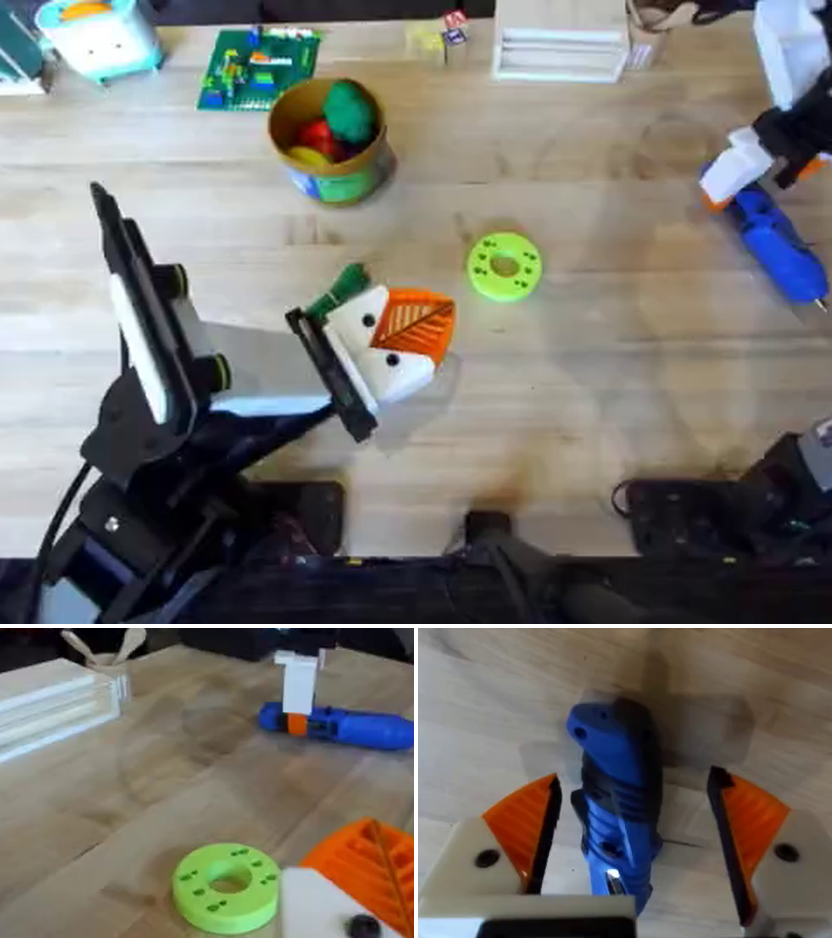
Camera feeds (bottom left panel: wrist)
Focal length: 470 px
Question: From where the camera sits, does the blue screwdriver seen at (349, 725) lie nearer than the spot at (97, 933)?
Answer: No.

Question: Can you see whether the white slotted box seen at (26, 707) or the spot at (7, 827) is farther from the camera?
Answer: I think the white slotted box seen at (26, 707).

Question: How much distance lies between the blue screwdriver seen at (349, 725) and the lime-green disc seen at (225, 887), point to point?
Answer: It's about 30.9 centimeters.

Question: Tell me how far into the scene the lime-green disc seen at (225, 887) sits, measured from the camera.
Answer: Approximately 39.4 centimeters.

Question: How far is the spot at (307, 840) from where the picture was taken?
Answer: 45.6 centimeters, roughly.

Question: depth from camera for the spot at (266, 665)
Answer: Depth: 87.5 centimeters.

